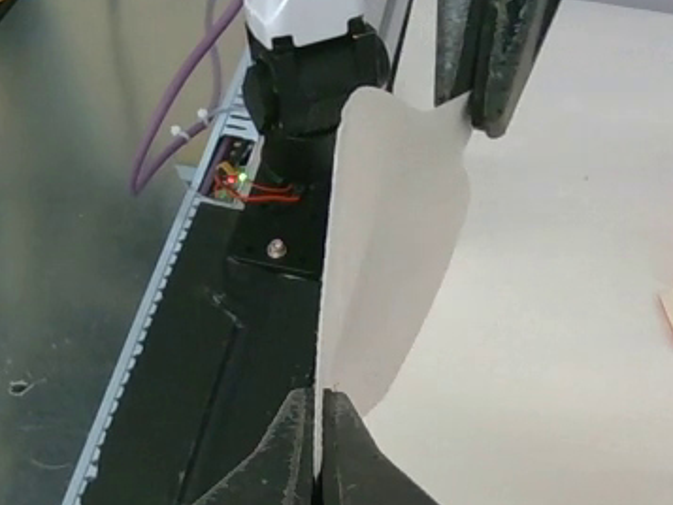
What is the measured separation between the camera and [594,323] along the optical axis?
0.523 metres

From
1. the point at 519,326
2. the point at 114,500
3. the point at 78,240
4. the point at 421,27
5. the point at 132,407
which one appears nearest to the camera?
the point at 114,500

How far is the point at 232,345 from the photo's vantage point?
0.504 metres

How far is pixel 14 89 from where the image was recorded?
2.110 feet

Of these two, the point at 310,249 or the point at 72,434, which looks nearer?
the point at 72,434

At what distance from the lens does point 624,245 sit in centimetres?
56.1

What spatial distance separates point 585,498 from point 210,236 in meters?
0.317

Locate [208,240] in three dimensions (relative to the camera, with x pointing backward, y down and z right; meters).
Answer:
(-0.553, -0.008, -0.096)

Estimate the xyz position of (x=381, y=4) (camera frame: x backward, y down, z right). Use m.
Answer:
(-0.709, -0.229, 0.042)

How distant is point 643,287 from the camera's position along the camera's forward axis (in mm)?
540

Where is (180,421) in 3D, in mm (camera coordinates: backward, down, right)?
(-472, 110, -102)

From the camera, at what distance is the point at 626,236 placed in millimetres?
567

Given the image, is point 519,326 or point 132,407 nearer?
point 132,407

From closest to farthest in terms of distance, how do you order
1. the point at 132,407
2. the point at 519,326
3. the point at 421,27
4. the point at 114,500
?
the point at 114,500 → the point at 132,407 → the point at 519,326 → the point at 421,27

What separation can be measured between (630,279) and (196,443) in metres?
0.332

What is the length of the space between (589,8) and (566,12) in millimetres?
23

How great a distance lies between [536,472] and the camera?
1.509 ft

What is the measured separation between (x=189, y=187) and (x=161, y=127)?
6.9 cm

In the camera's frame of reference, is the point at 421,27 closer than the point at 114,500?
No

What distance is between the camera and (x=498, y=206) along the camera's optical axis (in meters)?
0.581

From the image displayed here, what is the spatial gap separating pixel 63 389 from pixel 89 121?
24.5cm

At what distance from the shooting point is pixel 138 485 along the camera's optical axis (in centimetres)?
44.7

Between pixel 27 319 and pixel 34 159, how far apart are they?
0.151m
